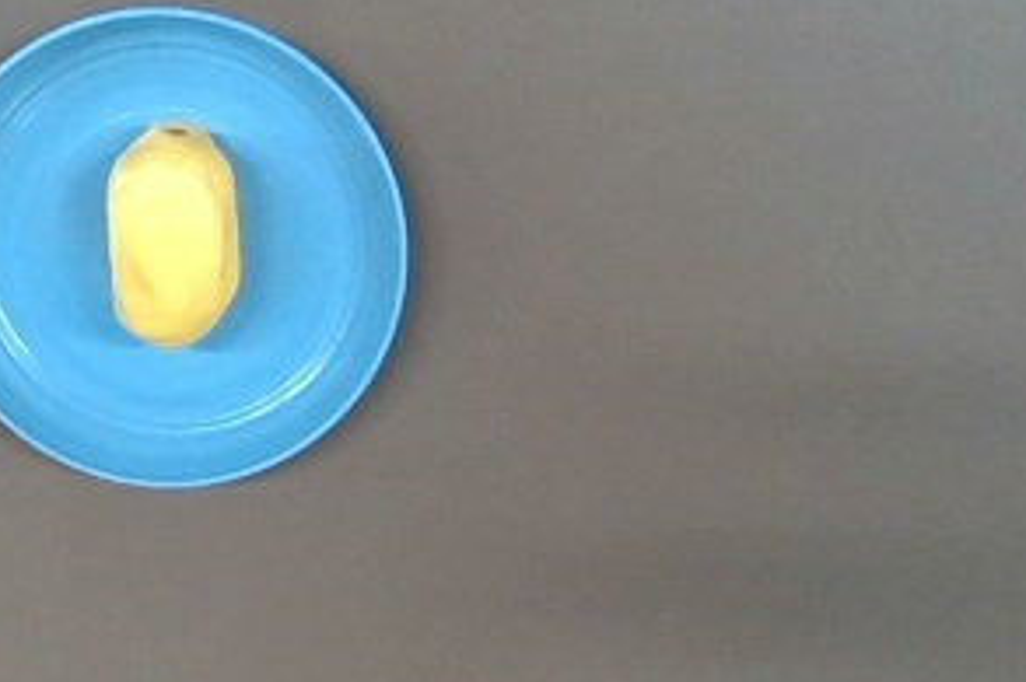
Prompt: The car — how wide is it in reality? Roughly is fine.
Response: No car in this image.

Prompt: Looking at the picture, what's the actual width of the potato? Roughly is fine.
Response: 0.05 metres.

